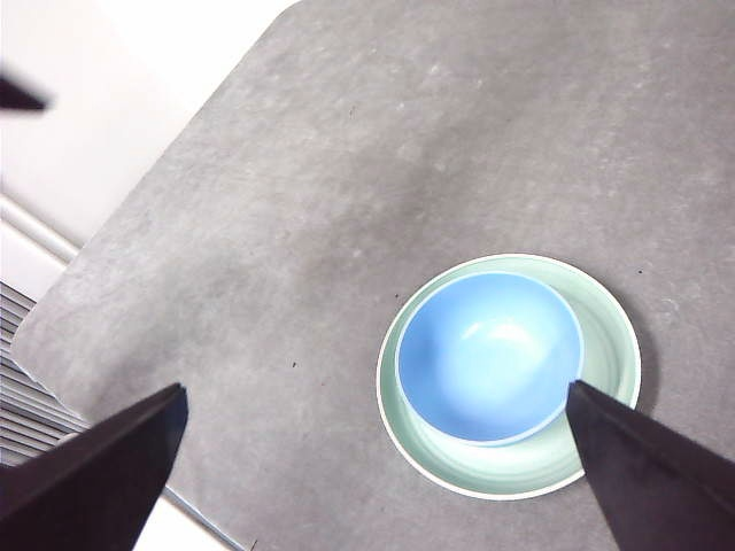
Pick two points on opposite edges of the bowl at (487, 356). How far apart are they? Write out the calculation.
Real size ~ 13.3 cm
Edges: (450, 435), (529, 277)
Size in pixels = sqrt((529 - 450)**2 + (435 - 277)**2) = 177 px
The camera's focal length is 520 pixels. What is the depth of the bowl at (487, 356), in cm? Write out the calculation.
Distance = focal length * real size / size in pixels = 520 * 13.3 / 177 = 39.1 cm
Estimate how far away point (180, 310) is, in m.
0.616
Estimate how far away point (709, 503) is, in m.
0.076
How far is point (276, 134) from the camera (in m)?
0.743
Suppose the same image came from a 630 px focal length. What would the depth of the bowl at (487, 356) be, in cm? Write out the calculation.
Distance = focal length * real size / size in pixels = 630 * 13.3 / 177 = 47.3 cm
